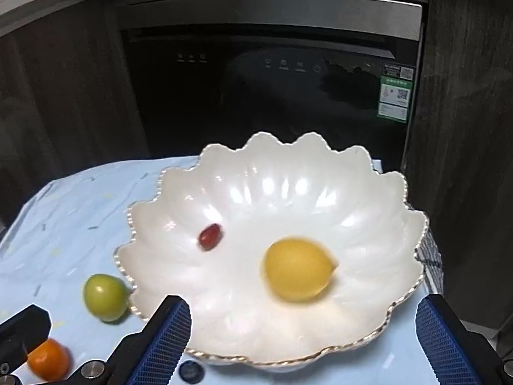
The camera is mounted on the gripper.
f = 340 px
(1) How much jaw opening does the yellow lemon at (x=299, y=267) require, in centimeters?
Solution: 5.9 centimeters
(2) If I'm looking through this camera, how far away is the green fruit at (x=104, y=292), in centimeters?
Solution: 27.7 centimeters
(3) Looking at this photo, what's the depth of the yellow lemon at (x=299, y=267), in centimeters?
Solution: 28.2 centimeters
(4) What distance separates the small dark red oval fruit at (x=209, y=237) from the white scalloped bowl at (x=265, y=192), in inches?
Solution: 3.6 inches
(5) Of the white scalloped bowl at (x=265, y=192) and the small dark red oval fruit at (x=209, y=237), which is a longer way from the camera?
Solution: the white scalloped bowl
